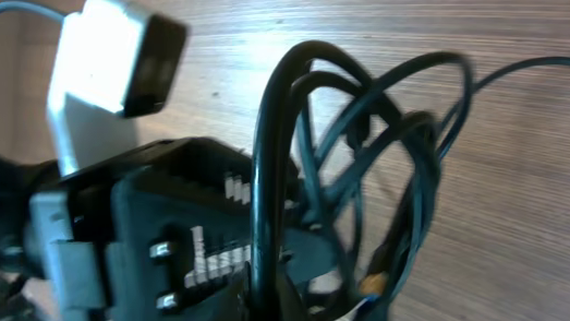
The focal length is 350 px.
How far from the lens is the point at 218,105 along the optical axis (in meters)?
0.430

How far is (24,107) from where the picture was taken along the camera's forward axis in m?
0.685

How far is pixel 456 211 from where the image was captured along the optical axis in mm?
306

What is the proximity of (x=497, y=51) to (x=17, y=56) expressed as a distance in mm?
839

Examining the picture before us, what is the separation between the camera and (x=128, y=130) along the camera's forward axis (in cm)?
15.9

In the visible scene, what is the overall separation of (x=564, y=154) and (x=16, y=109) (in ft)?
2.904

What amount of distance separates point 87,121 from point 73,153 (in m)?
0.014

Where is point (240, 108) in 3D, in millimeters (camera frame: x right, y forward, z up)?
(-53, 414, 61)

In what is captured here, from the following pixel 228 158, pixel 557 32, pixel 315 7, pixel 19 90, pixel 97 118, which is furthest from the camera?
pixel 19 90

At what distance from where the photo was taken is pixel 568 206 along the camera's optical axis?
270 mm

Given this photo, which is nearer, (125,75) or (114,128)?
(125,75)

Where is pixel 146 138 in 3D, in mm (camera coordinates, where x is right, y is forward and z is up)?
(-200, 498, 32)

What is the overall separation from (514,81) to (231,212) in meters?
0.264

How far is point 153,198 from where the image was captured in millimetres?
115

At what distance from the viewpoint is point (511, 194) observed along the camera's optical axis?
28.6cm

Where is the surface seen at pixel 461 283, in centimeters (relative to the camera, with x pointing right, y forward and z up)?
(14.8, 30.5, -10.3)

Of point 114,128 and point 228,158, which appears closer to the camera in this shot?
point 114,128

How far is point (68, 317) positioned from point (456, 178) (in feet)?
0.951

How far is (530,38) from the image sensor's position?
27.8 centimetres

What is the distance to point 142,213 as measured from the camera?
0.114 m

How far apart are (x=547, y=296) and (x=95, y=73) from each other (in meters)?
0.336

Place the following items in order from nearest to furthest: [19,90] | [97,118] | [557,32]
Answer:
[97,118]
[557,32]
[19,90]

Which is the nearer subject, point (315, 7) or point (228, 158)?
point (228, 158)
